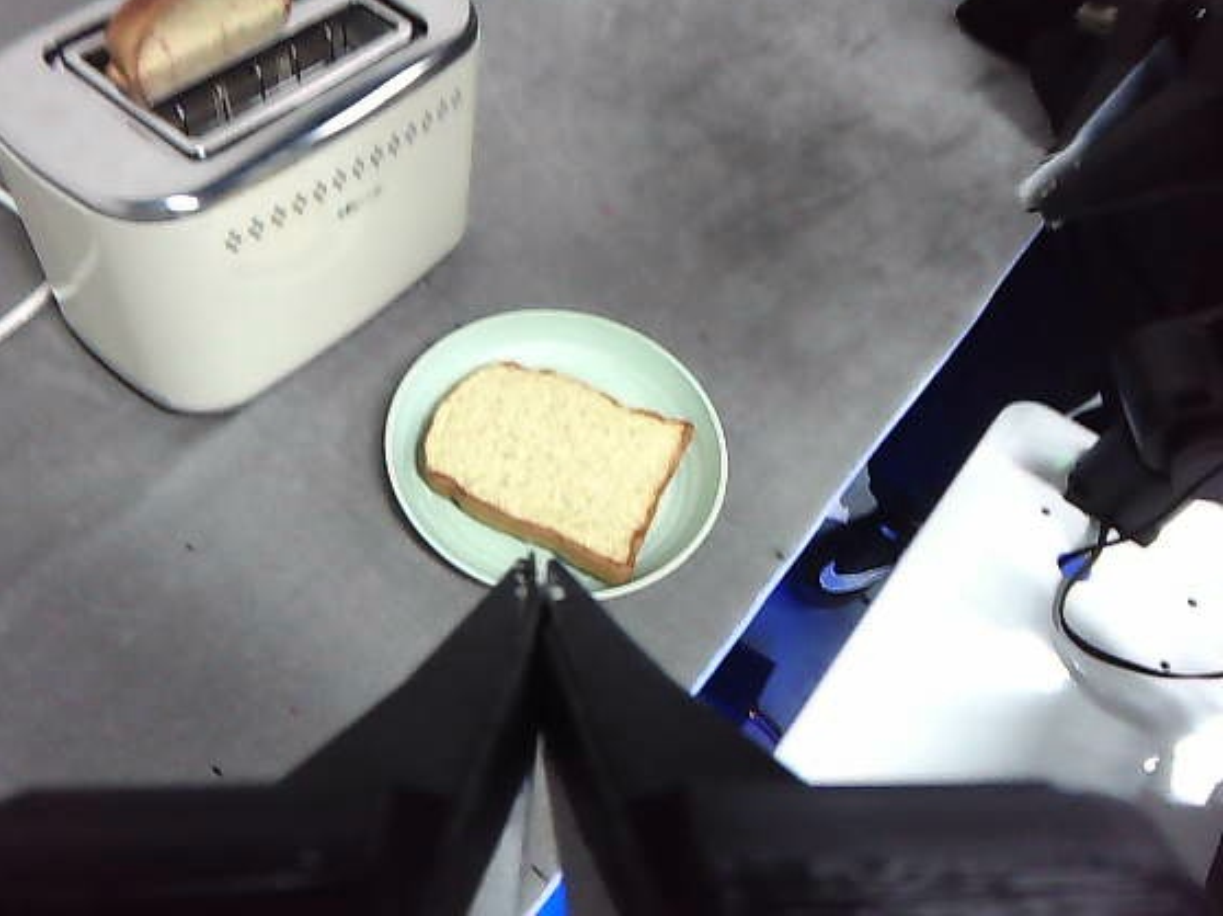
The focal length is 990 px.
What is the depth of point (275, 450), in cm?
58.0
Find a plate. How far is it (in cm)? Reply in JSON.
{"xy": [592, 347], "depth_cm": 64.2}
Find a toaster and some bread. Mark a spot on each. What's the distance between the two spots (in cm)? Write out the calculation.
Toaster: at (222, 226), depth ≈ 46.5 cm
Bread: at (538, 454), depth ≈ 58.3 cm
Offset in the image plane ≈ 18.6 cm
Depth offset = 58.3 - 46.5 = 11.8 cm
Distance = √(offset in the image plane² + depth offset²) = √(18.6² + 11.8²) = 22.0 cm
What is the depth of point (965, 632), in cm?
55.2
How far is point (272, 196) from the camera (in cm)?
47.7
